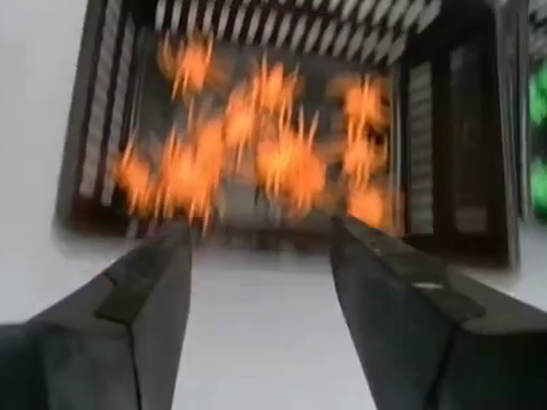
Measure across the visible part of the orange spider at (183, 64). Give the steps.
Actual size ≈ 2.4 cm
Edges: (164, 72), (212, 53)
Size in the image = √((212 - 164)² + (72 - 53)²) = 52 px
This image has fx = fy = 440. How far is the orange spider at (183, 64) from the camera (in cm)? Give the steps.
Depth = focal length × actual size / size in the image = 440 × 2.4 / 52 = 20.3 cm
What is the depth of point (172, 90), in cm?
19.9
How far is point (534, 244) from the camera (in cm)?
21.1
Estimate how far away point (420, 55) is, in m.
0.209
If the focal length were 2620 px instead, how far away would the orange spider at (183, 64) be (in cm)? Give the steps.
Depth = focal length × actual size / size in the image = 2620 × 2.4 / 52 = 120.9 cm
